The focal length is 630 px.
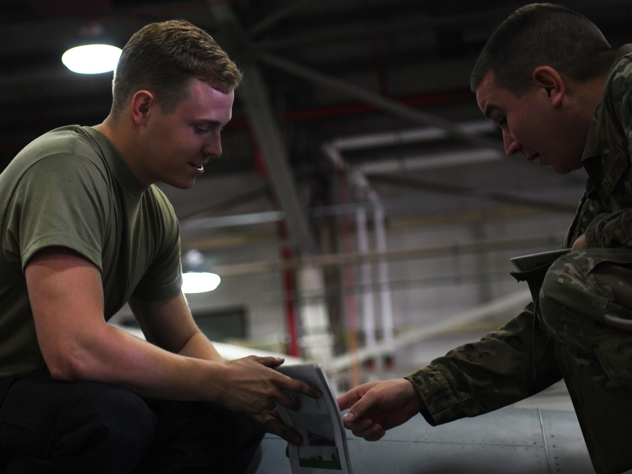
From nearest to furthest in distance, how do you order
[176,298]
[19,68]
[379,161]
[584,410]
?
[584,410] < [176,298] < [19,68] < [379,161]

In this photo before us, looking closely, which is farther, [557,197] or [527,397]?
[557,197]

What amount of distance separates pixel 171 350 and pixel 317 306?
6489 millimetres

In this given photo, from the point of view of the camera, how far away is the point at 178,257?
2.11 m

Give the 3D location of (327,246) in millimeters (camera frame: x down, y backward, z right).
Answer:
(139, -9436, 166)

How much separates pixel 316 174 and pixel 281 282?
3.25 metres

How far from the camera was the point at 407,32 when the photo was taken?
7.71 meters

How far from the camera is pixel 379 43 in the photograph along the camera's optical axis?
7.87 meters

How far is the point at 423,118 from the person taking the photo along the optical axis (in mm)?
6216

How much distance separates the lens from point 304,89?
8.54 metres

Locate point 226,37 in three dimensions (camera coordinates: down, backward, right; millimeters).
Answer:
(-1823, -5742, -817)

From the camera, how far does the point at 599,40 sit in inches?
62.1

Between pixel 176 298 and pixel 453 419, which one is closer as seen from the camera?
pixel 453 419

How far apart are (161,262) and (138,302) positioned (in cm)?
16

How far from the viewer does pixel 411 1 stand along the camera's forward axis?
23.6 ft

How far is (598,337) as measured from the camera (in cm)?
130

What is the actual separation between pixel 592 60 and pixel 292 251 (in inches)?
328

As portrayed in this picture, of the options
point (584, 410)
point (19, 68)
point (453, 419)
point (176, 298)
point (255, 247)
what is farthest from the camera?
point (255, 247)

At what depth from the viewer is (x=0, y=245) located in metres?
1.51

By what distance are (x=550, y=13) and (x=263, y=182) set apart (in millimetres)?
8482

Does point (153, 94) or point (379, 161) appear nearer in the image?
point (153, 94)

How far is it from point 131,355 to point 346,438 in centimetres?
56

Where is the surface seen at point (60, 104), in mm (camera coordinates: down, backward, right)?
(-1819, -8667, -3506)
